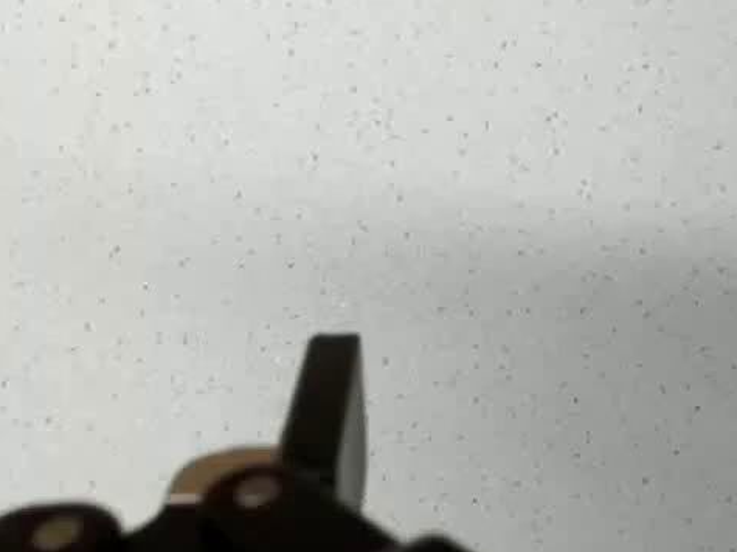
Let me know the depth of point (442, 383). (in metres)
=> approximately 0.521 m
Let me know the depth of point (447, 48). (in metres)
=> approximately 0.480 m
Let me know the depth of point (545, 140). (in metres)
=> approximately 0.482 m
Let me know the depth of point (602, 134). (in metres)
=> approximately 0.476 m
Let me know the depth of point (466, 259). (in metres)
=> approximately 0.503 m
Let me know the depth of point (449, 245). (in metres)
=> approximately 0.503 m
